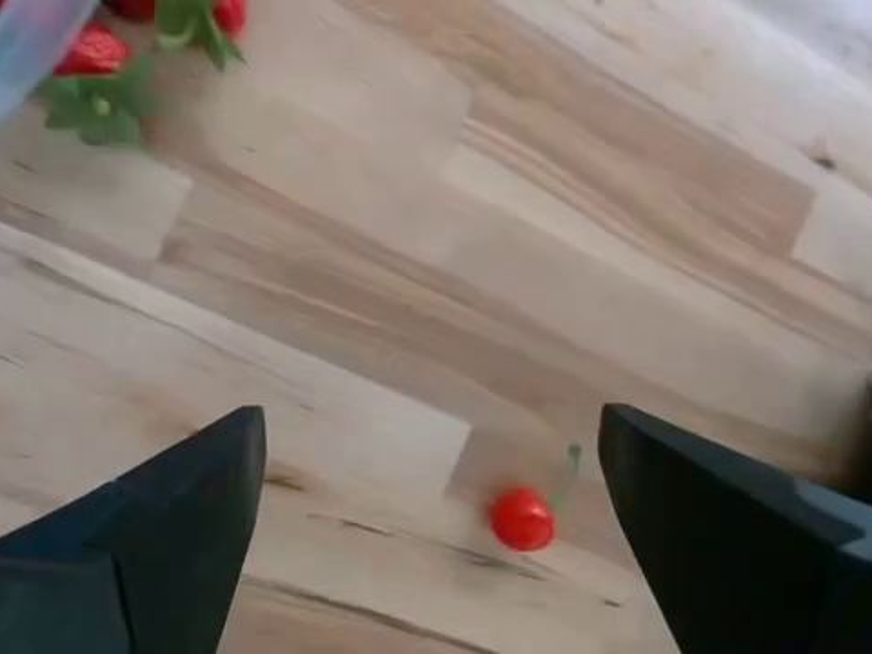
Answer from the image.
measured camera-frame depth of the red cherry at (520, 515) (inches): 9
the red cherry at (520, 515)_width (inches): 1
